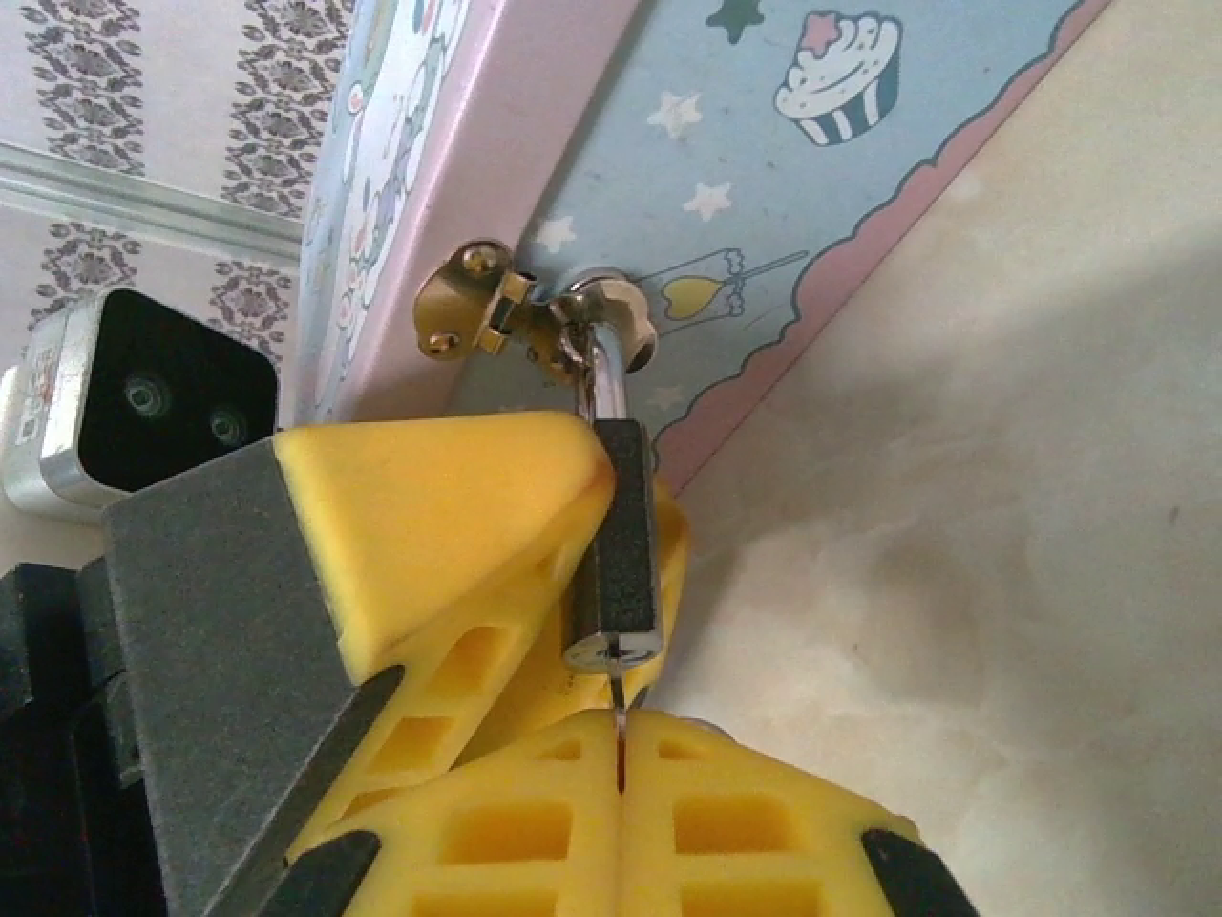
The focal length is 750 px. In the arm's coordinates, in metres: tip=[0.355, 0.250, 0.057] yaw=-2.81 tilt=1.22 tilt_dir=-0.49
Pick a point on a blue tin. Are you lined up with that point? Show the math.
Blue tin: at (860, 213)
Going straight down, the gripper lands at: (616, 750)
Error right in the image ≈ 0.019 m
Error up in the image ≈ 0.078 m
Image right, in the arm's axes = (cos(yaw), sin(yaw)) = (cos(-2.81), sin(-2.81)) = (-0.946, -0.326)
Image up, in the arm's axes = (-sin(yaw), cos(yaw)) = (0.326, -0.946)
Move = error right × image right + error up × image up = 0.019 × (-0.946, -0.326) + 0.078 × (0.326, -0.946) = (0.007, -0.080) m
Goal = tip + move = (0.355, 0.250) + (0.007, -0.080) = (0.362, 0.170) m
Length of the move = √(0.007² + (-0.080)²) = 0.080 m
Lined up (within 0.02 m)? 0.080 ≥ 0.02, so no
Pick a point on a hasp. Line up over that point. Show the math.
Hasp: at (468, 295)
Going straight down, the gripper lands at: (616, 750)
Error right in the image ≈ -0.009 m
Error up in the image ≈ 0.063 m
Image right, in the arm's axes = (cos(yaw), sin(yaw)) = (cos(-2.81), sin(-2.81)) = (-0.946, -0.326)
Image up, in the arm's axes = (-sin(yaw), cos(yaw)) = (0.326, -0.946)
Move = error right × image right + error up × image up = -0.009 × (-0.946, -0.326) + 0.063 × (0.326, -0.946) = (0.029, -0.057) m
Goal = tip + move = (0.355, 0.250) + (0.029, -0.057) = (0.384, 0.193) m
Length of the move = √(0.029² + (-0.057)²) = 0.064 m
Lined up to begin with (within 0.02 m)? 0.064 ≥ 0.02, so no
